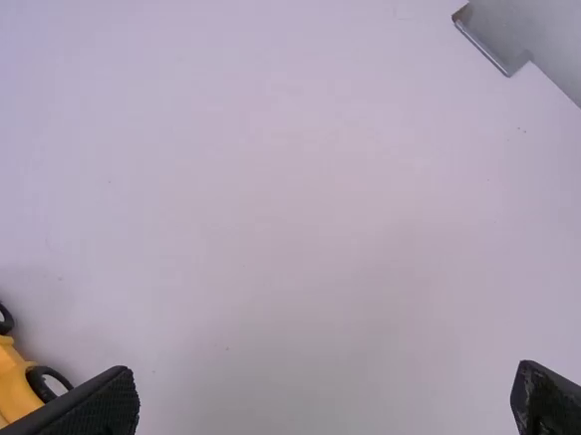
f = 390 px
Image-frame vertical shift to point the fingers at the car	down
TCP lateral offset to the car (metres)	0.122 to the left
